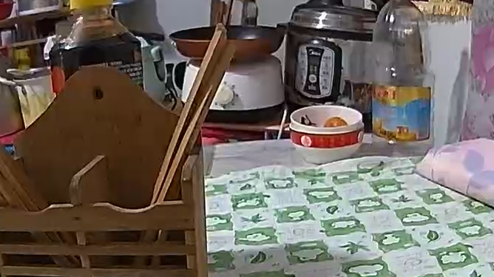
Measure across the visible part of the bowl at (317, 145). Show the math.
True span ~ 11.4 cm
Opposite edges: (291, 138), (363, 128)
Apparent span = sqrt((363 - 291)**2 + (138 - 128)**2) = 73 px
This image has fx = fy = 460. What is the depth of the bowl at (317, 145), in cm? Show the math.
Depth = focal length * true span / apparent span = 460 * 11.4 / 73 = 71.8 cm
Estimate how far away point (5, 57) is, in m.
1.05
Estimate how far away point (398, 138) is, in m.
0.70
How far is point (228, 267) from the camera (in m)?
0.41
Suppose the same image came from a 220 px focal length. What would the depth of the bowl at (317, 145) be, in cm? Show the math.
Depth = focal length * true span / apparent span = 220 * 11.4 / 73 = 34.4 cm
